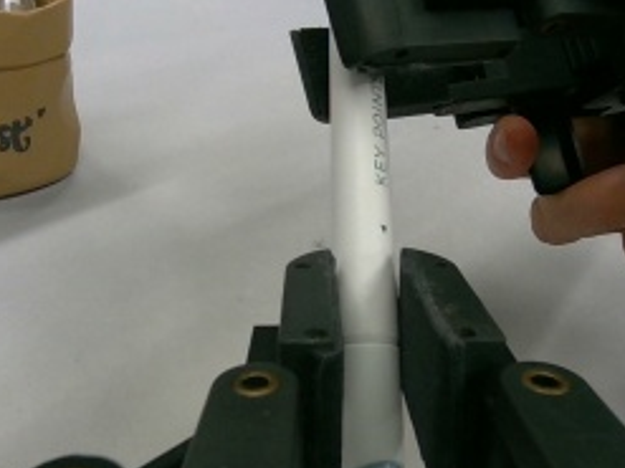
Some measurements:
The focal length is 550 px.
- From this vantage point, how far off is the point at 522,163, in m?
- 0.169 m
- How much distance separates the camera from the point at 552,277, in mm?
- 275 mm
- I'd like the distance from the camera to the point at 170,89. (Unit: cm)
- 32.2 cm
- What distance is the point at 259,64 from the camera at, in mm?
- 376 mm
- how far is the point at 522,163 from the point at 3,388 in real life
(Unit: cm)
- 17.3 cm
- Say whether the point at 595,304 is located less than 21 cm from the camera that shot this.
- No
